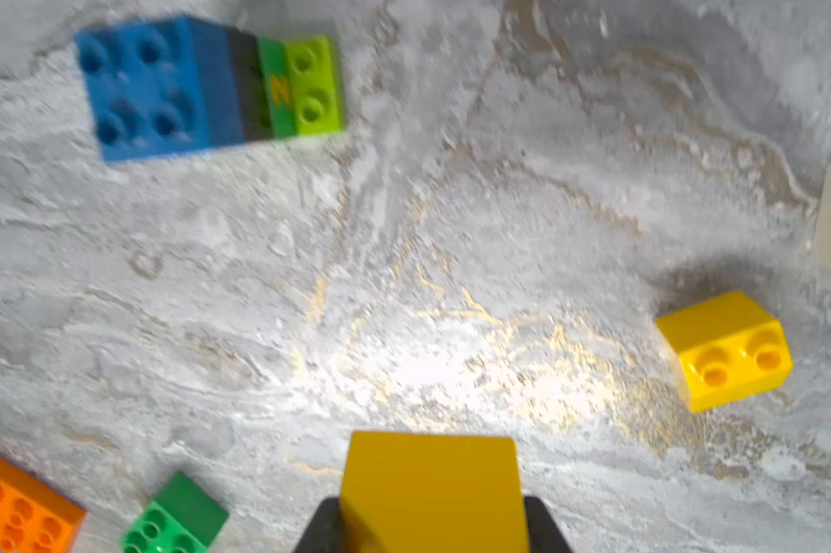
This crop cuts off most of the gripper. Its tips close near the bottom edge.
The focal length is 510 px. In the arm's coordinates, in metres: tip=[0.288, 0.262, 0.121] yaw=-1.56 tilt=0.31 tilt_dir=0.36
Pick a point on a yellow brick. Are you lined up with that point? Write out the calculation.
Yellow brick: pixel (432, 541)
Where the gripper would land: (439, 529)
Offset right in the picture ≈ 0.001 m
Offset up in the picture ≈ 0.009 m, after correcting for the viewing angle (in raw pixels, the point is below the landing spot)
Picture right, in the arm's axes = (cos(yaw), sin(yaw)) = (cos(-1.56), sin(-1.56)) = (0.011, -1.000)
Picture up, in the arm's axes = (-sin(yaw), cos(yaw)) = (1.000, 0.011)
Move = offset right × picture right + offset up × picture up = 0.001 × (0.011, -1.000) + 0.009 × (1.000, 0.011) = (0.009, -0.001) m
Goal = tip + move = (0.288, 0.262) + (0.009, -0.001) = (0.297, 0.261) m
Distance to move = √(0.009² + (-0.001)²) = 0.009 m
Lined up (within 0.02 m)? 0.009 < 0.02, so yes
